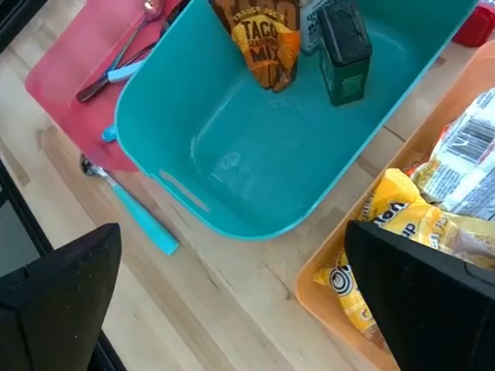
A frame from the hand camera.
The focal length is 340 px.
To group a napkin with the dark green box at pixel (342, 46), which side of the photo, left or right, should it be placed on?
Right
Where would the orange tray at pixel (439, 116) land, top or bottom, once the image is given a quarter-turn clockwise?
Bottom
